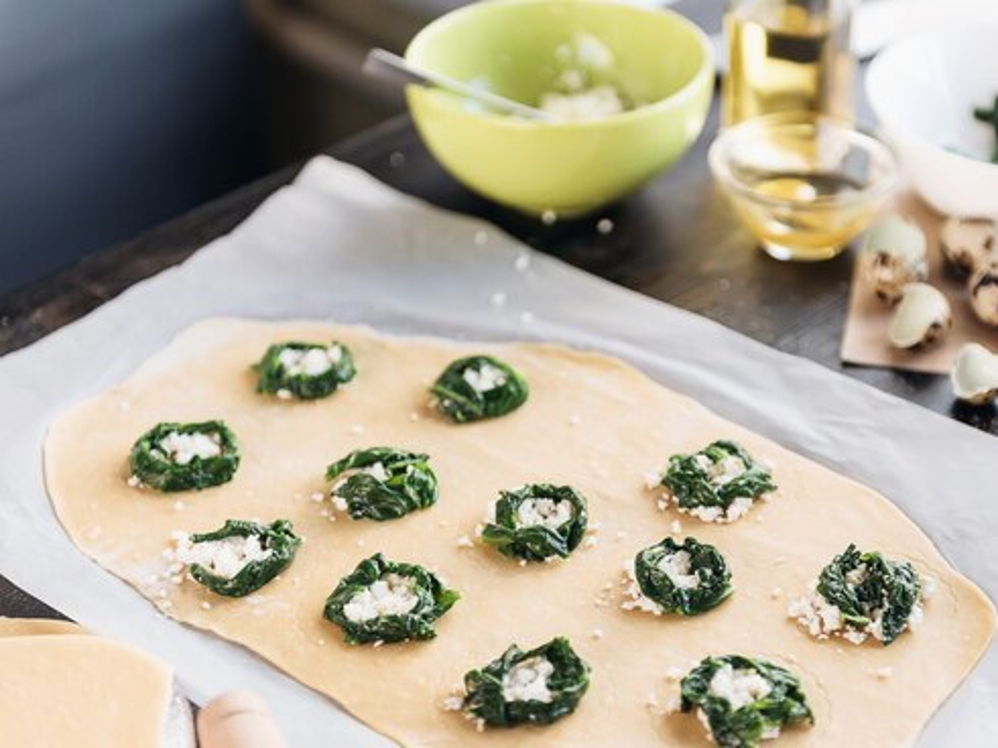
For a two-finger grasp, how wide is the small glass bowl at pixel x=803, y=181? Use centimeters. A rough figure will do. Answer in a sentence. I'd put it at 8 cm.
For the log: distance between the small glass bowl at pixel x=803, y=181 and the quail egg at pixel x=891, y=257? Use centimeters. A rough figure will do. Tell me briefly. Looks like 7 cm.
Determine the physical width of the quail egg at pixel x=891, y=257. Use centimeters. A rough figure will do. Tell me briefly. About 3 cm, judging by the image.
